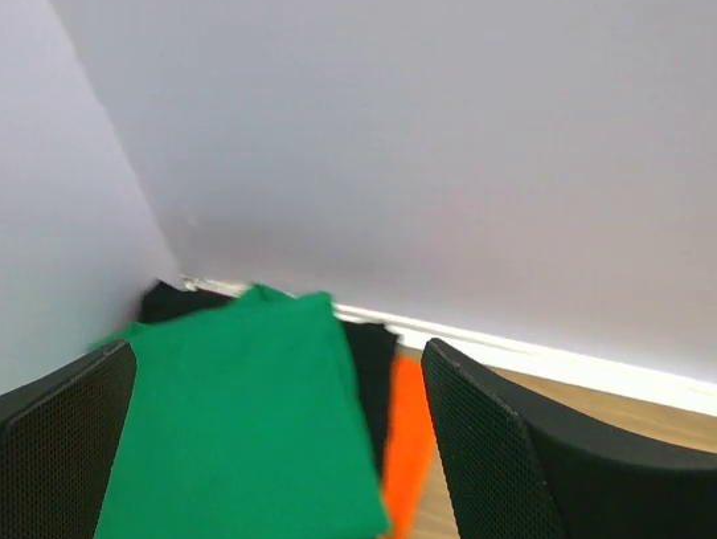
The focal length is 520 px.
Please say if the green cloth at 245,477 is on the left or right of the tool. Pretty sure it's left.
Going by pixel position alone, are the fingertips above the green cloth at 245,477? Yes.
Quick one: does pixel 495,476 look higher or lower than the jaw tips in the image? Pixel 495,476 is lower in the image.
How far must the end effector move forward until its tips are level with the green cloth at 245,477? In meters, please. 0.057 meters forward.
